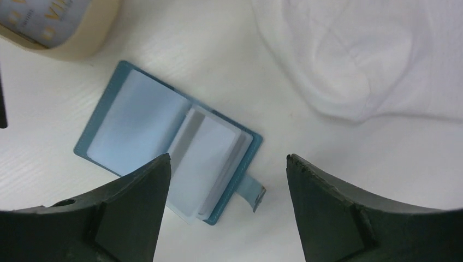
Operator: how far r the fingers from the blue card holder near (245, 185)
Round it. Spell it out.
Robot: Nine centimetres
